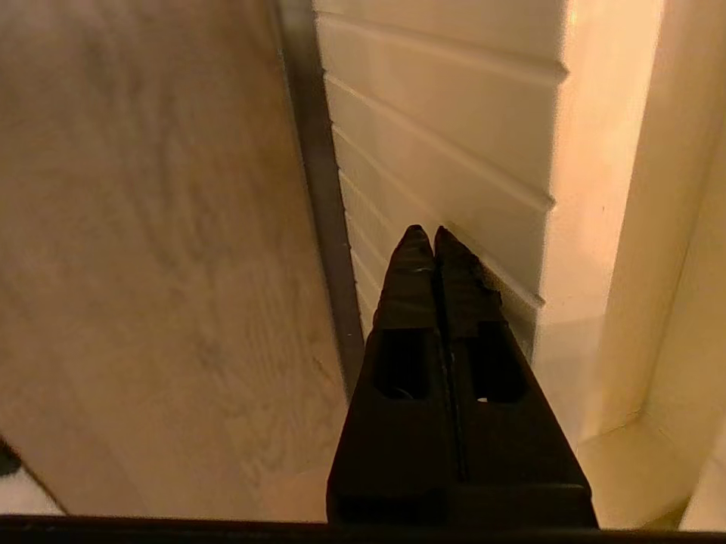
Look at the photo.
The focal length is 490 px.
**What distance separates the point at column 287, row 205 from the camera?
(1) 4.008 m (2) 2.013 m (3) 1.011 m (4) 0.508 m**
(4)

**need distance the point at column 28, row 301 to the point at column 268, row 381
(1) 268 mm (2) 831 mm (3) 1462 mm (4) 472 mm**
(1)

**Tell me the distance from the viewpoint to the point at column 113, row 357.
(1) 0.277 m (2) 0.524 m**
(2)

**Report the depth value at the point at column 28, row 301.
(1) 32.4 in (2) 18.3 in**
(2)

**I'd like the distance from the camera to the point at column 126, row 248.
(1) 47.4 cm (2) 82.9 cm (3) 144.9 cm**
(1)

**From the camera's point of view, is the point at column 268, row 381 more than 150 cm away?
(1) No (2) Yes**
(1)

